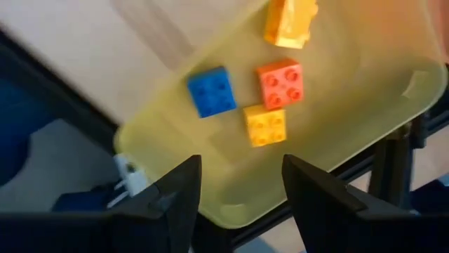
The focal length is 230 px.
Q: Test item: indicate whether the yellow cube at (265, 121) is located left or right of the gripper.
A: left
B: right
A: B
Q: Test item: indicate whether the small red studded block at (281, 74) is located left or right of the gripper.
A: right
B: left
A: A
Q: Test item: indicate whether the yellow bin at (370, 56) is located left or right of the gripper.
A: right
B: left
A: A
Q: In the direction the gripper is pointing, how far off is the yellow bin at (370, 56)?
A: 4 in
B: 7 in
A: A
Q: Along the approach vector, what's the offset from the TCP to the small red studded block at (281, 74)?
A: 5 in
B: 1 in
C: 3 in
D: 2 in
A: C
Q: Tell me whether the jaws would still fall short of the yellow cube at (265, 121) once pushed 6 in along their axis.
A: No
B: Yes
A: A
